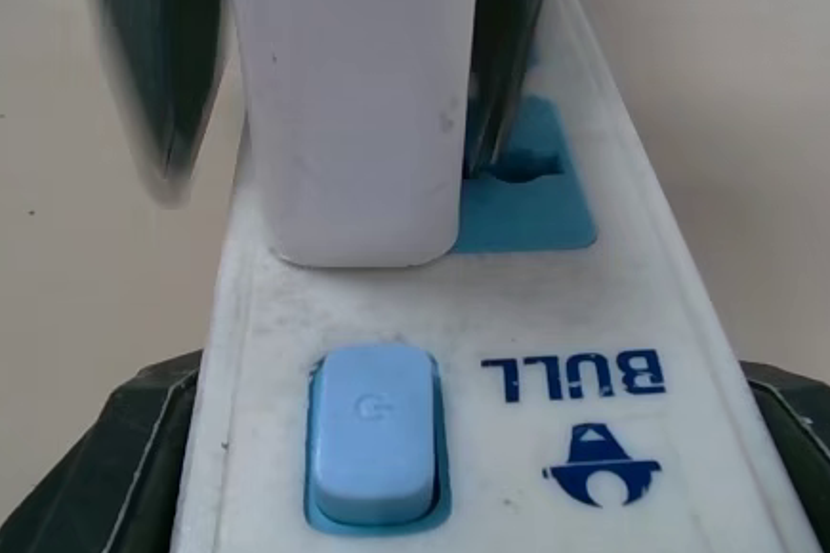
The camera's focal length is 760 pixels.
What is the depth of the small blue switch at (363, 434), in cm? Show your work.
Actual size ≈ 1.1 cm
Endpoints: (311, 434), (434, 434)
Size in pixels = 434 − 311 = 123 px
Depth = focal length × actual size / size in pixels = 760 × 1.1 / 123 = 6.8 cm
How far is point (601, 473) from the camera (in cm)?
6.8
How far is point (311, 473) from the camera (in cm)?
6.6
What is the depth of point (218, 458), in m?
0.069
